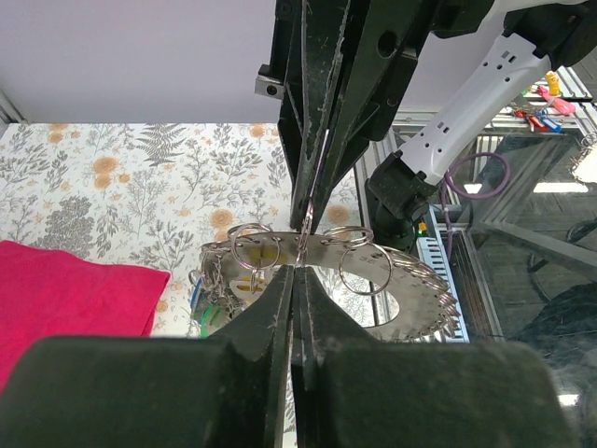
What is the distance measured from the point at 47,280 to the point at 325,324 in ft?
1.95

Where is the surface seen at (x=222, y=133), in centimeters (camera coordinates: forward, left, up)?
(74.3, 16.1, 19.5)

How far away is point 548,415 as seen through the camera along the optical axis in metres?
0.03

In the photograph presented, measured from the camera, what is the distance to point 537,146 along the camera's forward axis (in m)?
0.84

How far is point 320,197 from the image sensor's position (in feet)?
0.49

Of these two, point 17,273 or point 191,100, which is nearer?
point 17,273

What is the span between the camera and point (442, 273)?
582 mm

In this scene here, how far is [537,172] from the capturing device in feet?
2.94

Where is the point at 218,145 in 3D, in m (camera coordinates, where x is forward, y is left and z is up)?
(0.723, 0.164, 0.167)

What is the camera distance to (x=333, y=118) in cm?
14.7

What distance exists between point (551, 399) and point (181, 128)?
79.8 centimetres

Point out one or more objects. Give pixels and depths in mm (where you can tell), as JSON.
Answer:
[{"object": "keyring", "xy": [387, 302]}, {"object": "red cloth", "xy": [65, 294], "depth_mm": 523}, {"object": "keys", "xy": [198, 306]}]

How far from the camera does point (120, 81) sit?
0.73 m

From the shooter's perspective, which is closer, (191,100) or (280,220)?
(280,220)

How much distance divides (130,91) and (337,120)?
0.75 meters

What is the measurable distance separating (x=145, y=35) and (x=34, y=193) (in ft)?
1.15

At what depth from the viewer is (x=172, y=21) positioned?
636 mm

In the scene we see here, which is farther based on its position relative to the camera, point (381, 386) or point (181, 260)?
point (181, 260)
